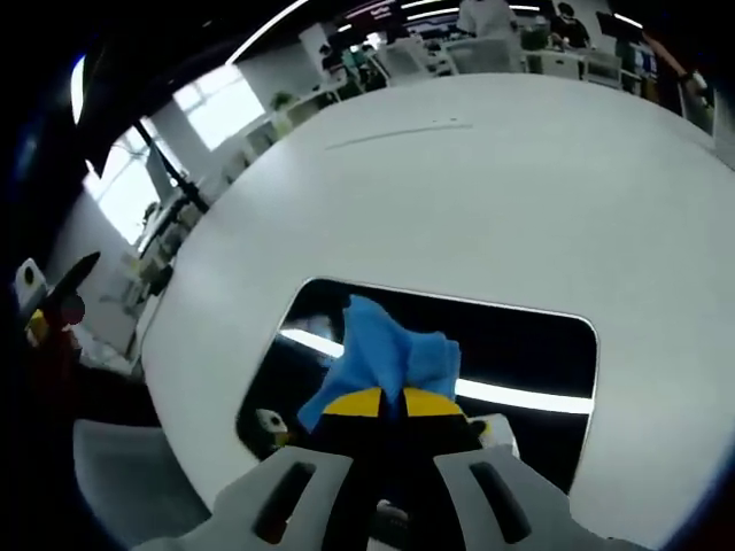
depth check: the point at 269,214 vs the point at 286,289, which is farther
the point at 269,214

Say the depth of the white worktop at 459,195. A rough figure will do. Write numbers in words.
two hundred thirteen millimetres

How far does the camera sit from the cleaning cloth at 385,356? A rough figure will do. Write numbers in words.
one hundred fourteen millimetres

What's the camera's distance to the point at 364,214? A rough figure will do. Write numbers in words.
two hundred forty-seven millimetres

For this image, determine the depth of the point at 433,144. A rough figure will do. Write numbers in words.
two hundred ninety-eight millimetres

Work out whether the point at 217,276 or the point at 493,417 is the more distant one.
the point at 217,276

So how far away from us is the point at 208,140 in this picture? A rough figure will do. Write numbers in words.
three thousand three hundred sixty-three millimetres

